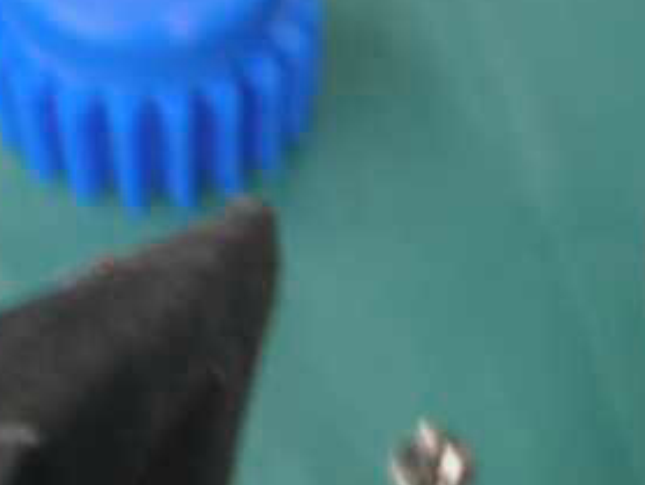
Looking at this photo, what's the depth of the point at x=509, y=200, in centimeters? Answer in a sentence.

It's 30.1 cm away.

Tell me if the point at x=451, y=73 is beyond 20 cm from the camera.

Yes

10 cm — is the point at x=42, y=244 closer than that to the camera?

No

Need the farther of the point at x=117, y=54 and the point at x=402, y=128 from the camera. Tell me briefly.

the point at x=402, y=128

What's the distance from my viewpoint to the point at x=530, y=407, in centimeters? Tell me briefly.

27.5 cm from the camera.

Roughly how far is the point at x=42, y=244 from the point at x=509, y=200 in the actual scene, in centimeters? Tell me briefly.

9.1 cm

